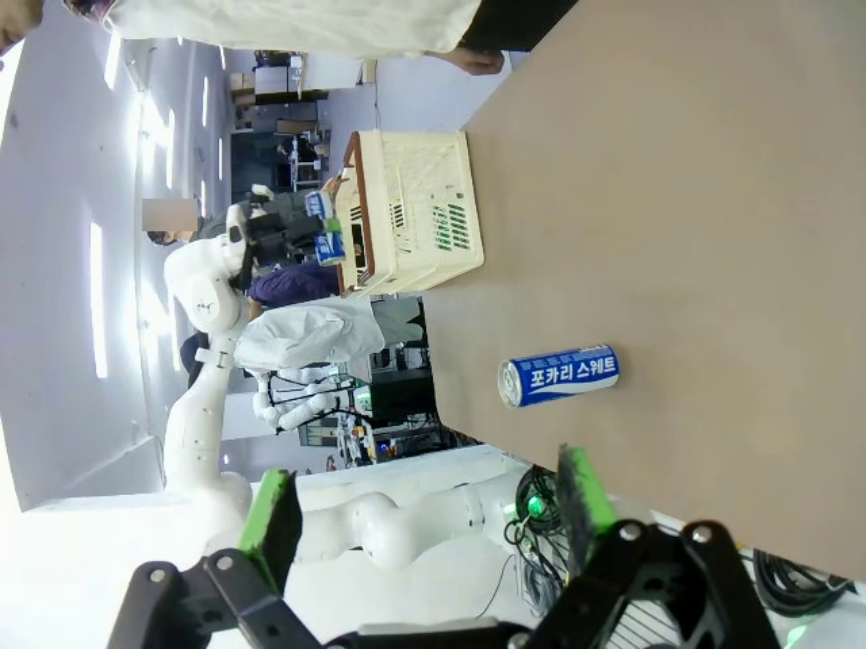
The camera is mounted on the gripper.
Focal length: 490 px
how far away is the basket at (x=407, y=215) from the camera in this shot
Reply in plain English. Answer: The camera is separated from the basket at (x=407, y=215) by 79.0 centimeters.
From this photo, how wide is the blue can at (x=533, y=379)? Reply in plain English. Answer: Measured across, the blue can at (x=533, y=379) comes to 4.6 centimeters.
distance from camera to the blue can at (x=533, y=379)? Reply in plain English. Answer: The camera's distance to the blue can at (x=533, y=379) comes out to 49.5 centimeters.
